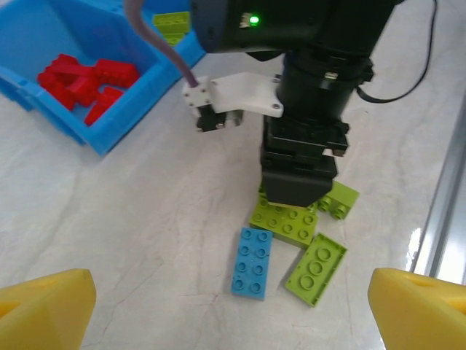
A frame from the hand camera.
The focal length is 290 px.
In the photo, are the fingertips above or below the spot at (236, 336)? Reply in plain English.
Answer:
The fingertips appear above the spot at (236, 336) in the photo.
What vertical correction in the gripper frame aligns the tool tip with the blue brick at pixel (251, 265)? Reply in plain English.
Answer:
The up/down offset of the blue brick at pixel (251, 265) from the tool axis, in the gripper frame, is 123 mm down.
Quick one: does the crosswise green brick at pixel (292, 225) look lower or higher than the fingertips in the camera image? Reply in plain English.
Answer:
In the camera image, the crosswise green brick at pixel (292, 225) appears higher than the fingertips.
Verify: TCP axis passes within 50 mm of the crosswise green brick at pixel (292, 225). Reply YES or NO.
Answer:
NO.
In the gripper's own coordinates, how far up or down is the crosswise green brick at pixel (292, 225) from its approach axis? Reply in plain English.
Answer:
The TCP, moving up or down in the gripper's own frame to center on the crosswise green brick at pixel (292, 225), needs to go 95 mm down.
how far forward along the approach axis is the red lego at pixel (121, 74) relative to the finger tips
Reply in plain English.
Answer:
Still 370 mm.
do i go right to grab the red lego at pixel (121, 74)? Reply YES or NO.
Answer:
NO.
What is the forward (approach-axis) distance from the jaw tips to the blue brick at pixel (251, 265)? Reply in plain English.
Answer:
The blue brick at pixel (251, 265) is 138 mm ahead.
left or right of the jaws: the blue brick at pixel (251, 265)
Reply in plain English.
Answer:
Confirmed: right.
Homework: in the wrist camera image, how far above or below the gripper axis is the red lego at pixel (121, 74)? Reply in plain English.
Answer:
The red lego at pixel (121, 74) is 23 mm up.
